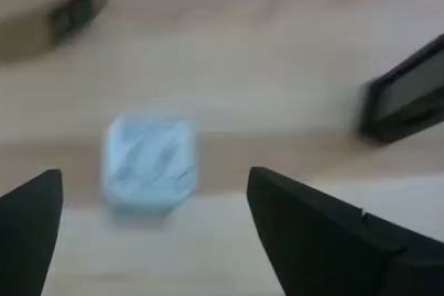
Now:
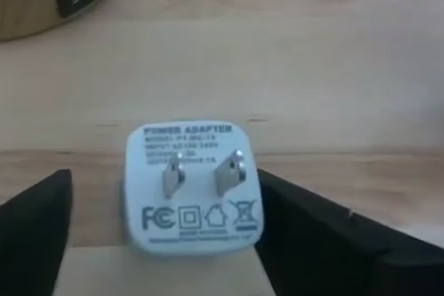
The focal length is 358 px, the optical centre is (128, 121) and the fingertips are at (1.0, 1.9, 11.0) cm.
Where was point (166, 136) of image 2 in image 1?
[137, 127]
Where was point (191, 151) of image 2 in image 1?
[152, 137]
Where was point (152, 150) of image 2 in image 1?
[127, 136]
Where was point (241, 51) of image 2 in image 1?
[190, 62]
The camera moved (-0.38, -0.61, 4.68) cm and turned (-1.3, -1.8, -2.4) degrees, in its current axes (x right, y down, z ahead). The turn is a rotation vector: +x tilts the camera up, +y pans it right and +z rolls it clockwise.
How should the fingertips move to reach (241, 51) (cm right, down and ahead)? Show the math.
Match in image 1: (190, 62)
Lens distortion: small
With the camera's turn undone = (190, 62) rotated by (1.3, 1.8, 2.4) degrees = (205, 56)
Parallax in x = 205 − 241 = -36 px
Pixels from centre = 205 − 128 = 77 px
Depth = (focal length × move right − pixels from centre × move ahead) ÷ parallax = (358 × (-0.38) − 77 × 4.68) ÷ (-36) = (-136.04 − 360.36) ÷ (-36) = -496.4 ÷ (-36) = 13.8 cm
Right of the camera = (x − centre x) × depth ÷ focal length = (241 − 128) × 13.8 ÷ 358 = 4.4 cm
Down from the camera = (y − centre y) × depth ÷ focal length = (51 − 121) × 13.8 ÷ 358 = -2.7 cm
From the fingertips = (right, down, depth) − fingertips = (4.4, -2.7, 13.8) − (1.0, 1.9, 11.0) = (3.4, -4.6, 2.8) cm
Would the fingertips close on that exact spot? no
